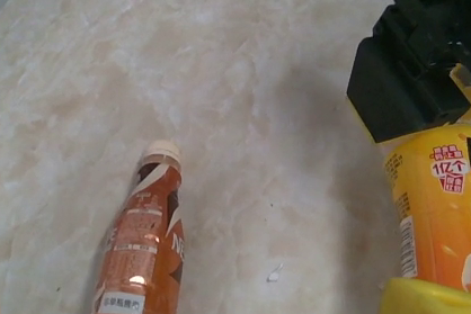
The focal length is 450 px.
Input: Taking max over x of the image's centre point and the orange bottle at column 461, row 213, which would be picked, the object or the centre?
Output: the object
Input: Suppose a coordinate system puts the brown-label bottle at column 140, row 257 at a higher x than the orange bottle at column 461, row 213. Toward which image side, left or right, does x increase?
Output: left
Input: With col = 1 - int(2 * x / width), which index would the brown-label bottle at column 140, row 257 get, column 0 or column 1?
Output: column 1
